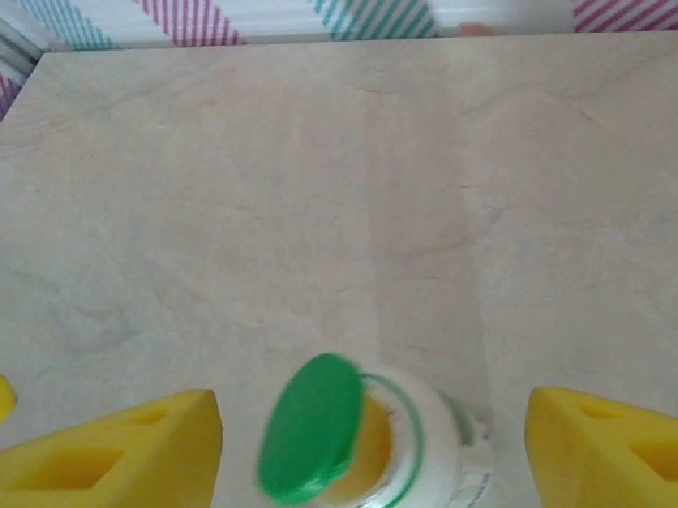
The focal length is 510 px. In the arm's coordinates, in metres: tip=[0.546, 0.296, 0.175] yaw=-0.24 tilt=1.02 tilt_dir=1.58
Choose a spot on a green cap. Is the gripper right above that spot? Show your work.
Green cap: at (310, 426)
Going straight down, the gripper lands at: (472, 455)
Error right in the image ≈ -0.031 m
Error up in the image ≈ 0.005 m
Image right, in the arm's axes = (cos(yaw), sin(yaw)) = (cos(-0.24), sin(-0.24)) = (0.971, -0.238)
Image up, in the arm's axes = (-sin(yaw), cos(yaw)) = (0.238, 0.971)
Move = error right × image right + error up × image up = -0.031 × (0.971, -0.238) + 0.005 × (0.238, 0.971) = (-0.029, 0.012) m
New position = tip + move = (0.546, 0.296) + (-0.029, 0.012) = (0.517, 0.308) m
Length of the move = √((-0.029)² + 0.012²) = 0.031 m
Lined up (within 0.02 m)? 0.031 ≥ 0.02, so no
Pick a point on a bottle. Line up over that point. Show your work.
Bottle: at (412, 463)
Going straight down, the gripper lands at: (472, 455)
Error right in the image ≈ -0.011 m
Error up in the image ≈ -0.004 m
Image right, in the arm's axes = (cos(yaw), sin(yaw)) = (cos(-0.24), sin(-0.24)) = (0.971, -0.238)
Image up, in the arm's axes = (-sin(yaw), cos(yaw)) = (0.238, 0.971)
Move = error right × image right + error up × image up = -0.011 × (0.971, -0.238) + (-0.004) × (0.238, 0.971) = (-0.012, -0.001) m
New position = tip + move = (0.546, 0.296) + (-0.012, -0.001) = (0.534, 0.295) m
Length of the move = √((-0.012)² + (-0.001)²) = 0.012 m
Lined up before the move (within 0.02 m)? 0.012 < 0.02, so yes
